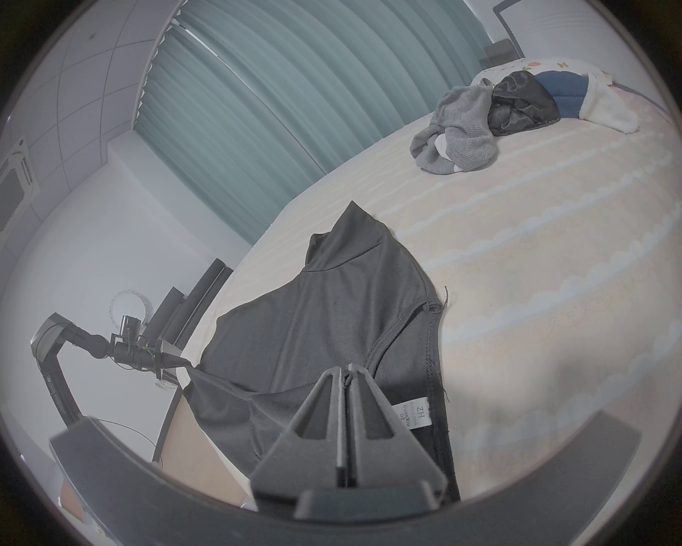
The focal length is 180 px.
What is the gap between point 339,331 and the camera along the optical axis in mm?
197

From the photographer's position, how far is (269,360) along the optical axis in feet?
0.783

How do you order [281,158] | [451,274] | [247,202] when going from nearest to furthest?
[451,274], [281,158], [247,202]

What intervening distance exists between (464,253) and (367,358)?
5.39 inches

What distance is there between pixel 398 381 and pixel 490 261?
0.131 m

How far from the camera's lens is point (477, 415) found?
0.262ft

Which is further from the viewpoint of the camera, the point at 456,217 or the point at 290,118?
the point at 290,118

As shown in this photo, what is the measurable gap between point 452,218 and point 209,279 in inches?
98.93

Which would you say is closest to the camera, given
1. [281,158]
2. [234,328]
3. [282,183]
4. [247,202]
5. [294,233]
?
[234,328]

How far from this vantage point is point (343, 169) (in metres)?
0.965

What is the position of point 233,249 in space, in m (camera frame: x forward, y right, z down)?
(2.317, -1.478, -0.329)

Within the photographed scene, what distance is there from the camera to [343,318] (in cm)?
20.6

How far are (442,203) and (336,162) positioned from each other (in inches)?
58.28

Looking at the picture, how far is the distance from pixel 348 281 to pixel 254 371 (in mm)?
199

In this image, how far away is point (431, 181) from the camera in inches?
11.12

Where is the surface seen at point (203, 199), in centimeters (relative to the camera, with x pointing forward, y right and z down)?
(200.4, -183.8, -98.7)

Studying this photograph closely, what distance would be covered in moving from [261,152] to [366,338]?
6.311 ft

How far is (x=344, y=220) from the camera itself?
303 millimetres

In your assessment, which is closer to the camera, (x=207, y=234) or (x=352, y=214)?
(x=352, y=214)

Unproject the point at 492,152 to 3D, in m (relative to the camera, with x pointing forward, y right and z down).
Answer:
(0.199, 0.233, -0.184)

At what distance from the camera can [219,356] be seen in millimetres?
361

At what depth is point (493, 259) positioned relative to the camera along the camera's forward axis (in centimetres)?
13.6

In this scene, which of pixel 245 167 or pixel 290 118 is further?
pixel 245 167
